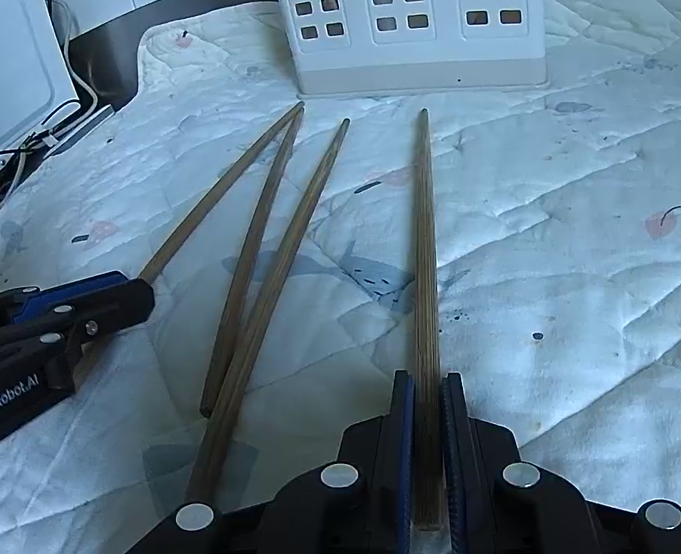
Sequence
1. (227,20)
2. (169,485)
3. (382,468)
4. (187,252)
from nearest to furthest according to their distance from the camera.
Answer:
1. (382,468)
2. (169,485)
3. (187,252)
4. (227,20)

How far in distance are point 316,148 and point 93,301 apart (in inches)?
6.16

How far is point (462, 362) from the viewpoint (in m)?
0.132

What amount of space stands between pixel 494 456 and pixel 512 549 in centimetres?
2.4

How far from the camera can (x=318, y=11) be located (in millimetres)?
295

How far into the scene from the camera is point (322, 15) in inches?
11.63

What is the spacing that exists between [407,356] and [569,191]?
4.26 inches

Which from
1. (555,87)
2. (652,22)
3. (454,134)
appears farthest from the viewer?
(652,22)

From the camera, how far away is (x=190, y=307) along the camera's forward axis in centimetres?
18.4

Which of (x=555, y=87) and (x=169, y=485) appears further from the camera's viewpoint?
(x=555, y=87)

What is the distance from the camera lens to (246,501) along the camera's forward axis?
0.115 metres

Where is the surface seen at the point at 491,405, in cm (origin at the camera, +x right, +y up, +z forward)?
(4.0, -3.5, 11.8)

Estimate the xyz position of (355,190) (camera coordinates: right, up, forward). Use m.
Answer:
(0.007, 0.041, 0.220)

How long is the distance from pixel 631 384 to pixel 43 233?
35.2cm

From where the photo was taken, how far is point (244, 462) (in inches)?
4.94

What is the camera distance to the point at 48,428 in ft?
0.496

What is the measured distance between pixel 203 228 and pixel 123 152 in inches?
7.95

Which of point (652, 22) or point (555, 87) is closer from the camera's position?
point (555, 87)

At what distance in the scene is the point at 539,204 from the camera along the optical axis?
17.9cm

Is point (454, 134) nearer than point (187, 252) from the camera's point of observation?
No

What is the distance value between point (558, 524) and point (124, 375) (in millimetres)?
157

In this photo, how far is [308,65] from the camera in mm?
329

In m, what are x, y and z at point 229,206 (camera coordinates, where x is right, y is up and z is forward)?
(-0.058, 0.036, 0.237)
